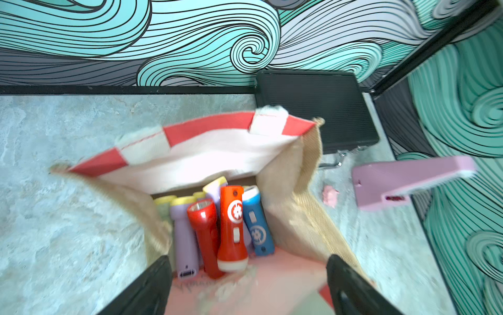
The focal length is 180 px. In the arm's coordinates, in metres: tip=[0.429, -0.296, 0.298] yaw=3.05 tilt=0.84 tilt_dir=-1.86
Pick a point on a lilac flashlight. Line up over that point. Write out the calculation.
Lilac flashlight: pixel (184, 240)
Where the gripper would land: (221, 240)
Gap right in the image ≈ -0.060 m
Gap up in the image ≈ -0.001 m
Image right, in the arm's axes = (cos(yaw), sin(yaw)) = (cos(3.05), sin(3.05)) = (-0.996, 0.091)
Image up, in the arm's axes = (-sin(yaw), cos(yaw)) = (-0.091, -0.996)
Move = gap right × image right + gap up × image up = -0.060 × (-0.996, 0.091) + (-0.001) × (-0.091, -0.996) = (0.060, -0.004) m
Target = tip + move = (0.429, -0.296) + (0.060, -0.004) = (0.489, -0.300) m
Distance to move = √(0.060² + (-0.004)²) = 0.060 m
Lined up already (within 0.02 m)? 0.060 ≥ 0.02, so no
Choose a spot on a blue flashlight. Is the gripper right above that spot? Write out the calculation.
Blue flashlight: pixel (257, 232)
Where the gripper would land: (221, 240)
Gap right in the image ≈ 0.064 m
Gap up in the image ≈ 0.010 m
Image right, in the arm's axes = (cos(yaw), sin(yaw)) = (cos(3.05), sin(3.05)) = (-0.996, 0.091)
Image up, in the arm's axes = (-sin(yaw), cos(yaw)) = (-0.091, -0.996)
Move = gap right × image right + gap up × image up = 0.064 × (-0.996, 0.091) + 0.010 × (-0.091, -0.996) = (-0.065, -0.004) m
Target = tip + move = (0.429, -0.296) + (-0.065, -0.004) = (0.364, -0.300) m
Distance to move = √((-0.065)² + (-0.004)²) = 0.065 m
Lined up (within 0.02 m)? 0.065 ≥ 0.02, so no
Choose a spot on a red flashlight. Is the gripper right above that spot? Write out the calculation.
Red flashlight: pixel (204, 237)
Where the gripper would land: (221, 240)
Gap right in the image ≈ -0.026 m
Gap up in the image ≈ 0.004 m
Image right, in the arm's axes = (cos(yaw), sin(yaw)) = (cos(3.05), sin(3.05)) = (-0.996, 0.091)
Image up, in the arm's axes = (-sin(yaw), cos(yaw)) = (-0.091, -0.996)
Move = gap right × image right + gap up × image up = -0.026 × (-0.996, 0.091) + 0.004 × (-0.091, -0.996) = (0.026, -0.006) m
Target = tip + move = (0.429, -0.296) + (0.026, -0.006) = (0.455, -0.302) m
Distance to move = √(0.026² + (-0.006)²) = 0.027 m
Lined up (within 0.02 m)? 0.027 ≥ 0.02, so no
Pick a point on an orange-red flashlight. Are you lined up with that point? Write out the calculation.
Orange-red flashlight: pixel (233, 228)
Where the gripper would land: (221, 240)
Gap right in the image ≈ 0.016 m
Gap up in the image ≈ 0.015 m
Image right, in the arm's axes = (cos(yaw), sin(yaw)) = (cos(3.05), sin(3.05)) = (-0.996, 0.091)
Image up, in the arm's axes = (-sin(yaw), cos(yaw)) = (-0.091, -0.996)
Move = gap right × image right + gap up × image up = 0.016 × (-0.996, 0.091) + 0.015 × (-0.091, -0.996) = (-0.017, -0.013) m
Target = tip + move = (0.429, -0.296) + (-0.017, -0.013) = (0.412, -0.309) m
Distance to move = √((-0.017)² + (-0.013)²) = 0.021 m
Lined up (within 0.02 m)? 0.021 ≥ 0.02, so no
